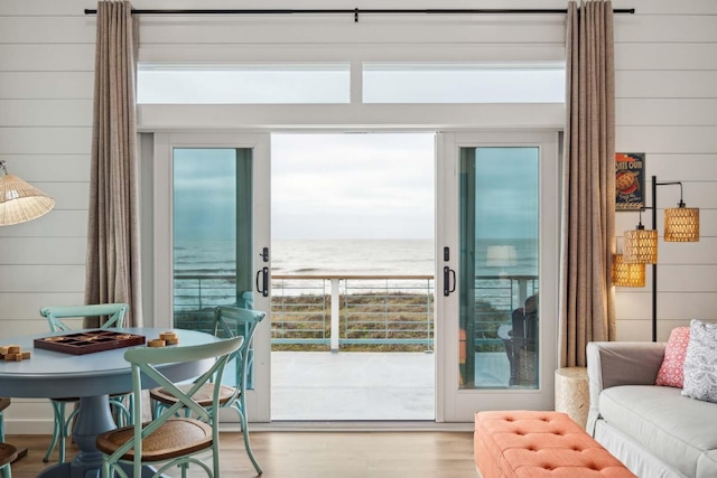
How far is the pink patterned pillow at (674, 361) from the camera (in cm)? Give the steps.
Edge pixels: (677, 327), (668, 386)
Physical size ≈ 33.6 cm
Apparent size = √((677 − 668)² + (386 − 327)²) = 60 px
Focal length ≈ 590 px
Depth = focal length × physical size ÷ apparent size = 590 × 33.6 ÷ 60 = 330.4 cm
